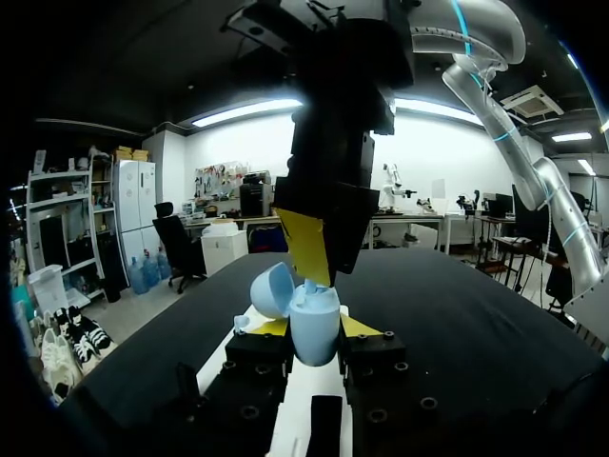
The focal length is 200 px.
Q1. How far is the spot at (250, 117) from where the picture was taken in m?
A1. approx. 2.91 meters

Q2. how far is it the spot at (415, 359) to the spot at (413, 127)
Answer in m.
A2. approx. 3.54 meters

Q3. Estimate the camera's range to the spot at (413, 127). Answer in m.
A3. approx. 2.70 meters

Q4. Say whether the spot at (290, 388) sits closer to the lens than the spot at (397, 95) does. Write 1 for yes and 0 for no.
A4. 1

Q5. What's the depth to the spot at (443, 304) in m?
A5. approx. 0.29 meters

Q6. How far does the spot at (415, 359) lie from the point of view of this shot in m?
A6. approx. 0.18 meters

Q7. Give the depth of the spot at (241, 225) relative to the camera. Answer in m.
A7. approx. 2.73 meters

